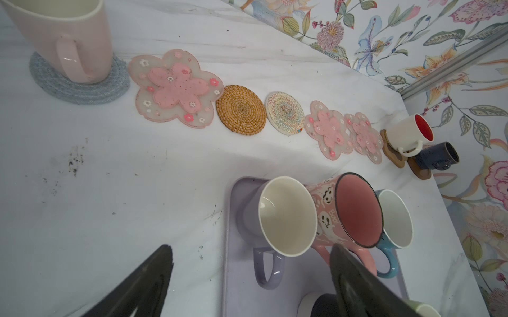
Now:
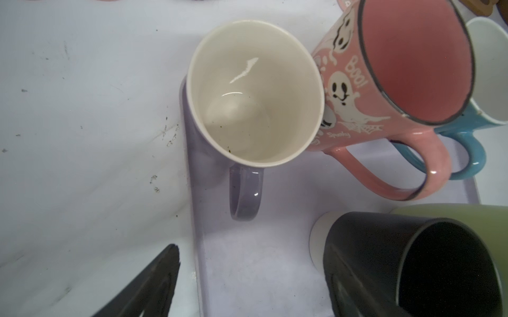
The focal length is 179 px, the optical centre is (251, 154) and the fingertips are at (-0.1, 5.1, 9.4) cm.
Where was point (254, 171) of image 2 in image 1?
[279, 256]
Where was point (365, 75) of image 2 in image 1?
[337, 219]
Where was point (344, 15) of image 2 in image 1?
[328, 185]
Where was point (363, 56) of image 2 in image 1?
[336, 211]
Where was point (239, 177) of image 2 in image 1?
[262, 257]
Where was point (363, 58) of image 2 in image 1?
[336, 212]
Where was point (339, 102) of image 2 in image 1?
[324, 225]
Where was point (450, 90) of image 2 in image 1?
[374, 229]
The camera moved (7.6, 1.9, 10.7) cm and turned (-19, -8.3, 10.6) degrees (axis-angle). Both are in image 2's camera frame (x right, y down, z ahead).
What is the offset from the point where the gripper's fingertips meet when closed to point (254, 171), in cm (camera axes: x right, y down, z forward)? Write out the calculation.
In image 1: (279, 256)
Lens distortion: small
Corrected for the turn = (279, 256) rotated by (19, 8.3, -10.6) degrees = (314, 182)
Parallax in x = 314 − 254 = 60 px
Pixels from centre = 314 − 251 = 63 px
Depth = (focal length × move right − pixels from centre × move ahead) / parallax = (179 × 7.6 − 63 × 10.7) / 60 = (1360.4 − 674.1) / 60 = 686.3 / 60 = 11.4 cm
Right of the camera = (x − centre x) × depth / focal length = (254 − 251) × 11.4 / 179 = 0.2 cm
Down from the camera = (y − centre y) × depth / focal length = (171 − 154) × 11.4 / 179 = 1.1 cm
Offset = (right, down, depth) − fingertips = (0.2, 1.1, 11.4) − (-0.1, 5.1, 9.4) = (0.3, -4.0, 2.0) cm
If I closed now, would that point be between the fingertips? no
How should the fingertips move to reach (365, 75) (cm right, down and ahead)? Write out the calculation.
In image 1: (337, 219)
Lens distortion: small, but non-square pixels can throw off triangulation
Depth by eye ≈ 9.1 cm
Right of the camera ≈ 5.8 cm
Down from the camera ≈ -3.8 cm
Offset = (right, down, depth) − fingertips = (5.8, -3.8, 9.1) − (-0.1, 5.1, 9.4) = (5.9, -8.9, -0.3) cm
If I closed now, would that point be between the fingertips? no
